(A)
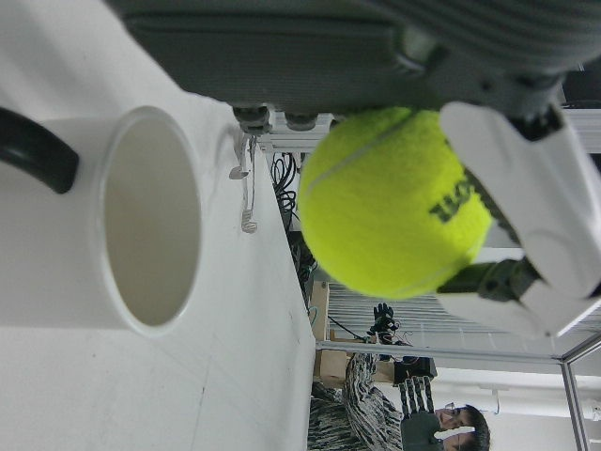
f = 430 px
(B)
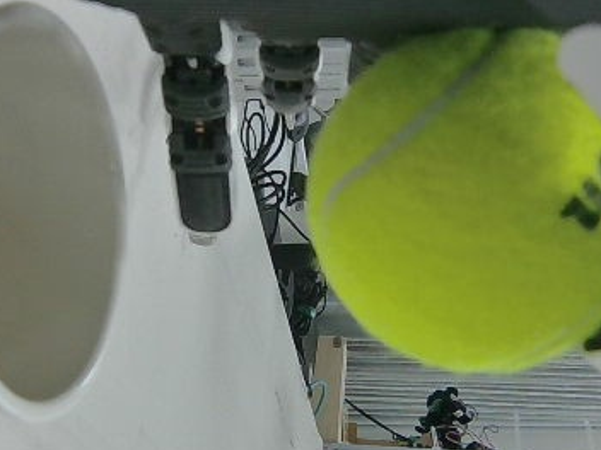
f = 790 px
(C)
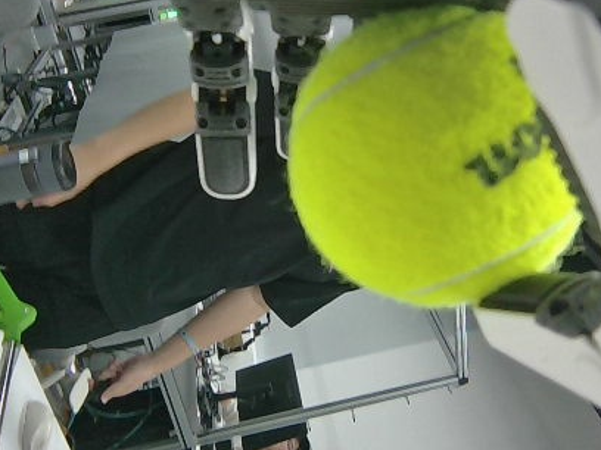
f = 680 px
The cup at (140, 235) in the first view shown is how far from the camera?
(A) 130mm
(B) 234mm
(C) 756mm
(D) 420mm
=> B
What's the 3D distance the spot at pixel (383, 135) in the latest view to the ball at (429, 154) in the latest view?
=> 11mm
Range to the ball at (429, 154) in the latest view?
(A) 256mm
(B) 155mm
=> B
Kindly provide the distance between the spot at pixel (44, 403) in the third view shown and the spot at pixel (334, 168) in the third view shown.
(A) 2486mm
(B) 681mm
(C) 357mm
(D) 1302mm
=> D
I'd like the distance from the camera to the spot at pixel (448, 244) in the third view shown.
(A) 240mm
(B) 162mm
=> B
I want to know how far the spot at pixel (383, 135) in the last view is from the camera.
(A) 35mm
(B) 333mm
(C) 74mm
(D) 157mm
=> D
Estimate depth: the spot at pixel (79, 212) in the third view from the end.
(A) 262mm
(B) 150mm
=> B
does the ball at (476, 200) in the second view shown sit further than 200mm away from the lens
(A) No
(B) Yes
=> A
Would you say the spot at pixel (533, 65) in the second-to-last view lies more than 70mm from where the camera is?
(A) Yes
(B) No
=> A
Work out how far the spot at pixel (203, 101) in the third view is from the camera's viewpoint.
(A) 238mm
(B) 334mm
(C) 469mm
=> A
